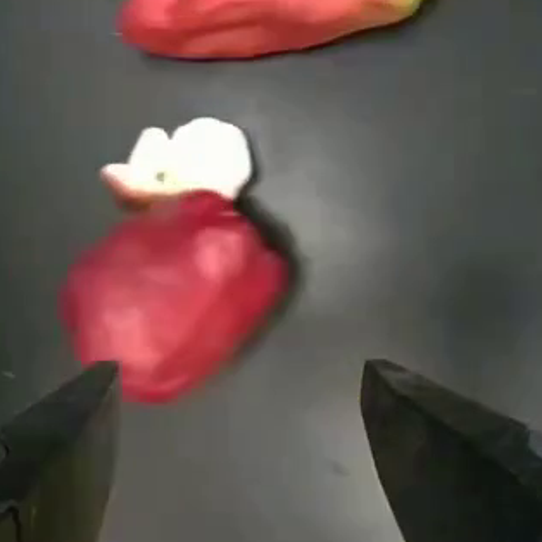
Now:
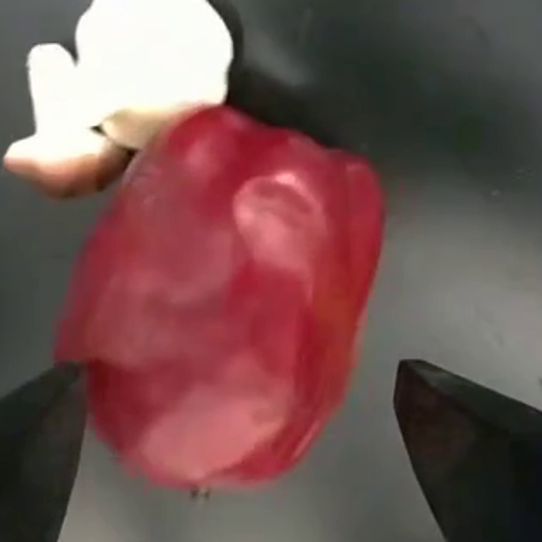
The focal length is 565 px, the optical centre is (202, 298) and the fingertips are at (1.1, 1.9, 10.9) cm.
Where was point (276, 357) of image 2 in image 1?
[179, 320]
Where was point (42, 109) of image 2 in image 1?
[137, 155]
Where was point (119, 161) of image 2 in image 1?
[159, 199]
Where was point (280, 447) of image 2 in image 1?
[157, 373]
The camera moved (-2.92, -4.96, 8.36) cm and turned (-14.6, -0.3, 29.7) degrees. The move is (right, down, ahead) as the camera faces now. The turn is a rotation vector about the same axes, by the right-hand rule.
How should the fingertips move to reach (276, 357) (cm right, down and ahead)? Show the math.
Same point in image 1: (179, 320)
Lens distortion: small
With the camera's turn undone = (179, 320) rotated by (14.6, 0.3, -29.7) degrees = (158, 189)
Disparity in y = 189 - 357 = -168 px
Pixels from centre = 189 - 298 = -109 px
Depth = (focal length × move down - pixels from centre × move ahead) / disparity = (565 × (-4.96) - (-109) × 8.36) / (-168) = (-2802.4 - (-911.24)) / (-168) = -1891.16 / (-168) = 11.3 cm
Right of the camera = (x - centre x) × depth / focal length = (276 - 202) × 11.3 / 565 = 1.5 cm
Down from the camera = (y - centre y) × depth / focal length = (357 - 298) × 11.3 / 565 = 1.2 cm
Offset = (right, down, depth) - fingertips = (1.5, 1.2, 11.3) - (1.1, 1.9, 10.9) = (0.4, -0.7, 0.4) cm
Would the fingertips close on that exact spot? maybe
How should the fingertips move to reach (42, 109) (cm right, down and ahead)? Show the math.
Same point in image 1: (137, 155)
Lens distortion: small
With the camera's turn undone = (137, 155) rotated by (14.6, 0.3, -29.7) degrees = (27, 52)
Disparity in y = 52 - 109 = -57 px
Pixels from centre = 52 - 298 = -246 px
Depth = (focal length × move down - pixels from centre × move ahead) / disparity = (565 × (-4.96) - (-246) × 8.36) / (-57) = (-2802.4 - (-2056.56)) / (-57) = -745.84 / (-57) = 13.1 cm
Right of the camera = (x - centre x) × depth / focal length = (42 - 202) × 13.1 / 565 = -3.7 cm
Down from the camera = (y - centre y) × depth / focal length = (109 - 298) × 13.1 / 565 = -4.4 cm
Offset = (right, down, depth) - fingertips = (-3.7, -4.4, 13.1) - (1.1, 1.9, 10.9) = (-4.8, -6.3, 2.2) cm
Would the fingertips close on that exact spot? no
